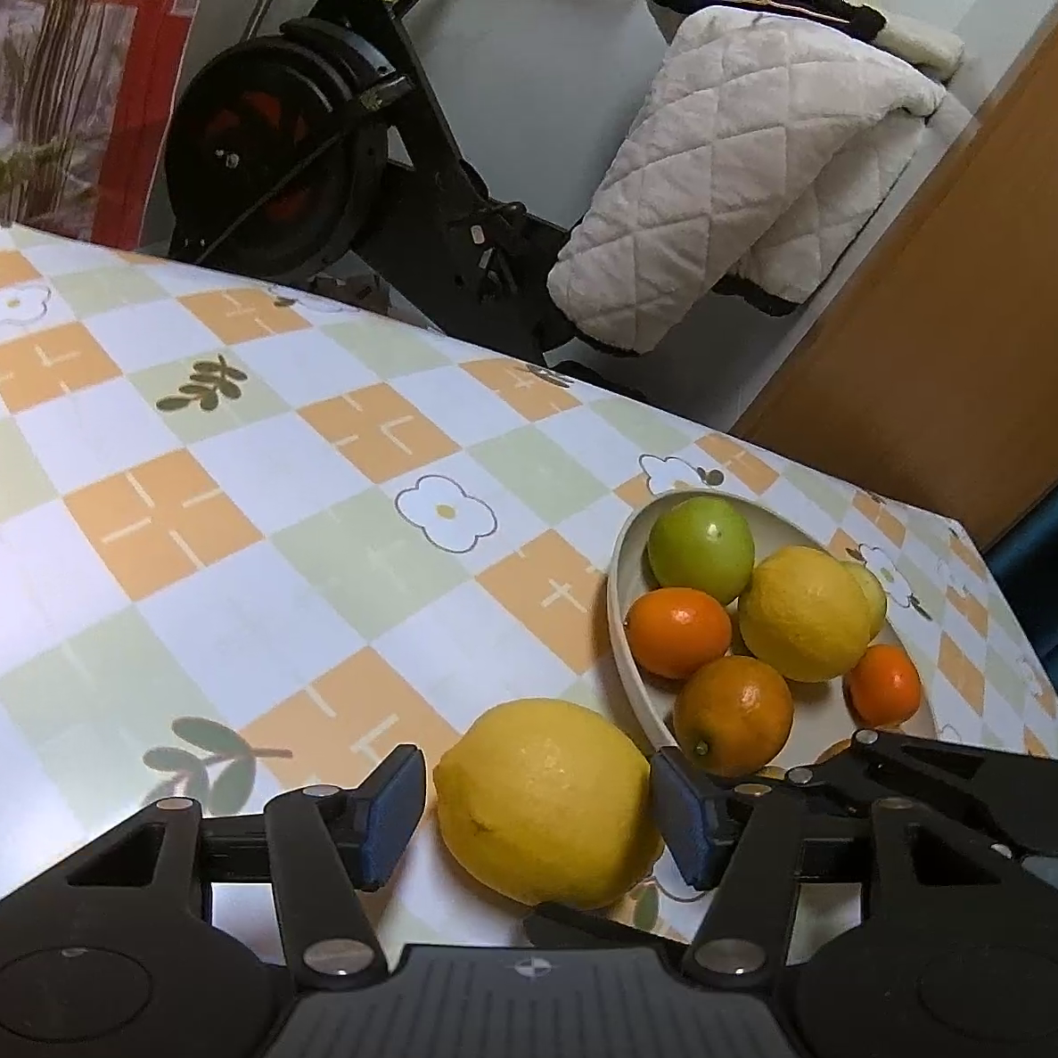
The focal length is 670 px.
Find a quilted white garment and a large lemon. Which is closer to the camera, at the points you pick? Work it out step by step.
Quilted white garment: pixel (737, 152), depth ≈ 56.1 cm
Large lemon: pixel (547, 800), depth ≈ 15.1 cm
Comparison: 15.1 < 56.1
Closer: large lemon
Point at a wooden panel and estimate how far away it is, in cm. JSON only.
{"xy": [996, 268], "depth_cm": 45.2}
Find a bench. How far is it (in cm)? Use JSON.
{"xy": [193, 571], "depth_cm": 20.0}
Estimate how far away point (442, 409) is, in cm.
31.2
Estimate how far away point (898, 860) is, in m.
0.07
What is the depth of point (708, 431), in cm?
43.4
